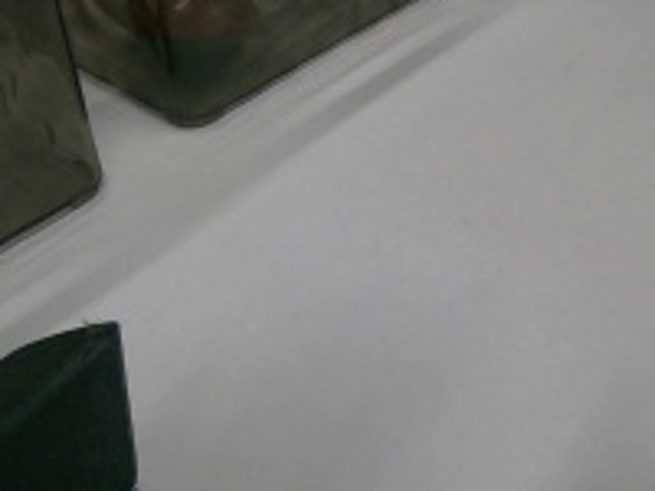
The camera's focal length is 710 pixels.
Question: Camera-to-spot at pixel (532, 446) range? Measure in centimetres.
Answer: approx. 15.3 cm

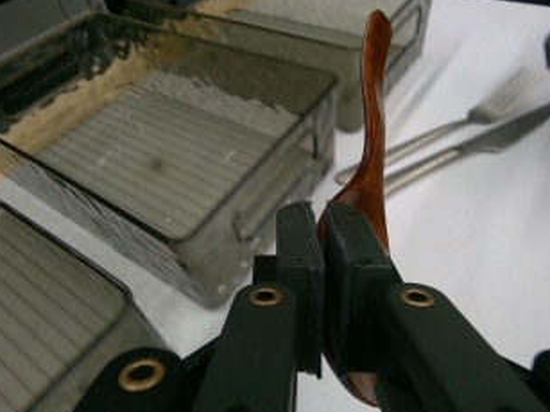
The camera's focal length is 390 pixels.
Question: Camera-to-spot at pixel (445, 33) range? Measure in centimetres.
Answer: approx. 40.1 cm

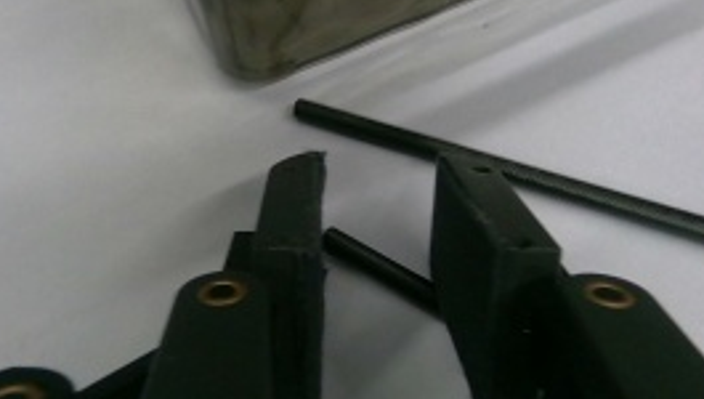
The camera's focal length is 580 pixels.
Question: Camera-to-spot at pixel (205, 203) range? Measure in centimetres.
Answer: approx. 11.9 cm

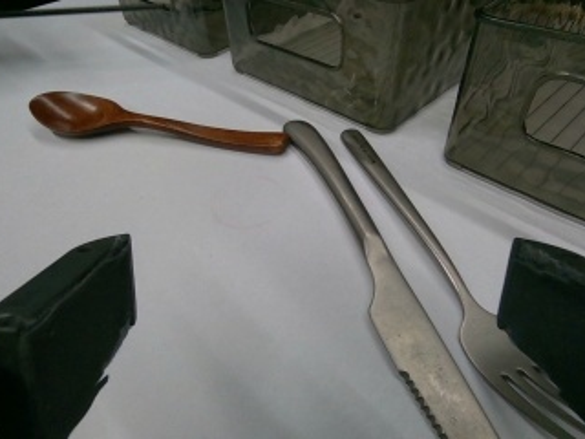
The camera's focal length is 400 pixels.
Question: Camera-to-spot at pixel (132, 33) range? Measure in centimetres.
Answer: approx. 38.5 cm

